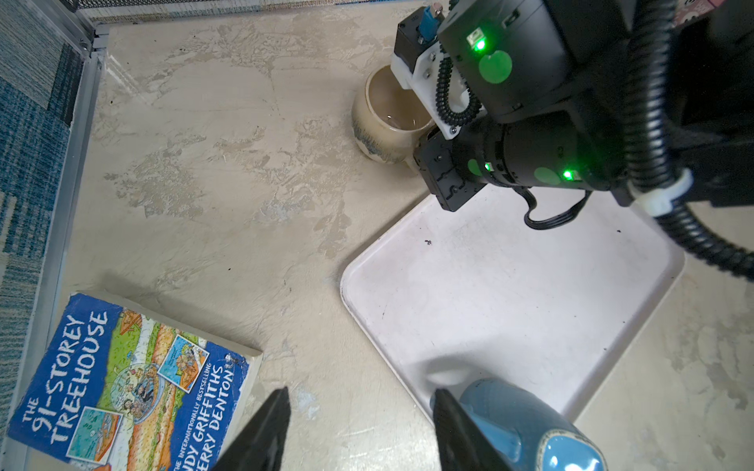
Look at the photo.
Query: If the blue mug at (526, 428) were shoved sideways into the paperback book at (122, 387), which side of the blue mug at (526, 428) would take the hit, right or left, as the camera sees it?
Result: left
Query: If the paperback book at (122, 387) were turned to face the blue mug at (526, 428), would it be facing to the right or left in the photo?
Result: right
